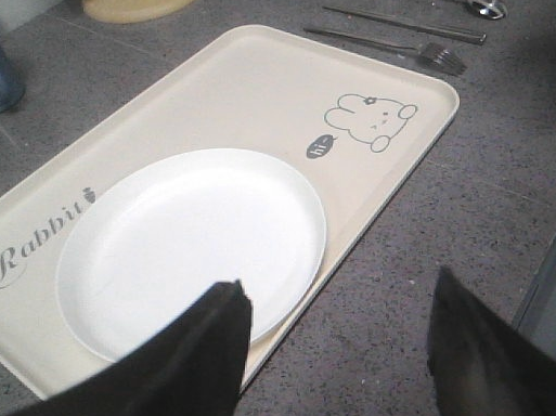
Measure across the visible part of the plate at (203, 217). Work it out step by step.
True size ≈ 18.0 cm
Edges: (57, 268), (325, 232)
Apparent size = sqrt((325 - 57)^2 + (268 - 232)^2) = 270 px
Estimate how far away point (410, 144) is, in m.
0.44
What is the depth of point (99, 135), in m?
0.47
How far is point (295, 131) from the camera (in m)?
0.46
